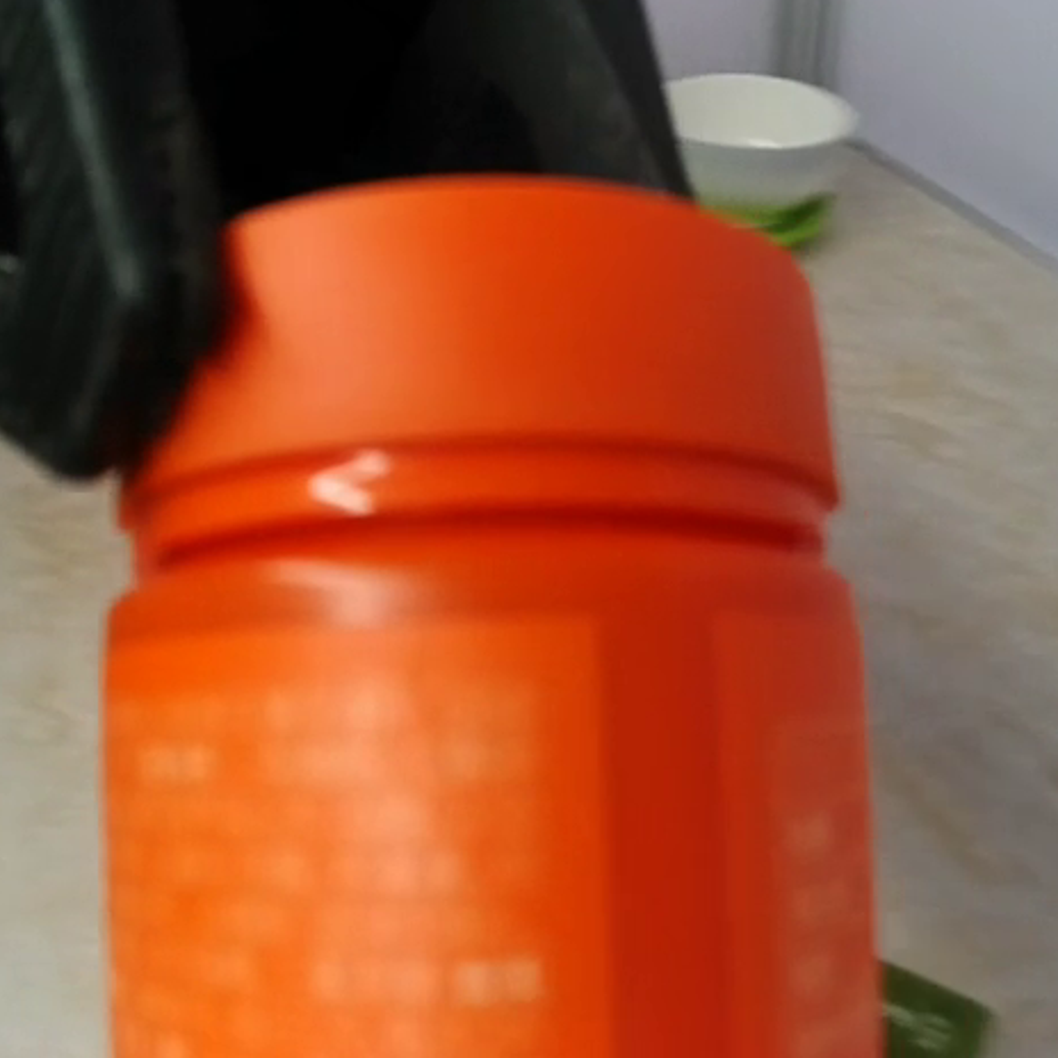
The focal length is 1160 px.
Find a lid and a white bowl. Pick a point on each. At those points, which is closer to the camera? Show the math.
Lid: at (491, 306), depth ≈ 6.0 cm
White bowl: at (739, 124), depth ≈ 69.4 cm
Compare the depths: 6.0 < 69.4
Closer to the camera: lid
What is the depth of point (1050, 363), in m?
0.566
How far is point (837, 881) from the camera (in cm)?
6.5
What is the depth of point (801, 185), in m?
0.633
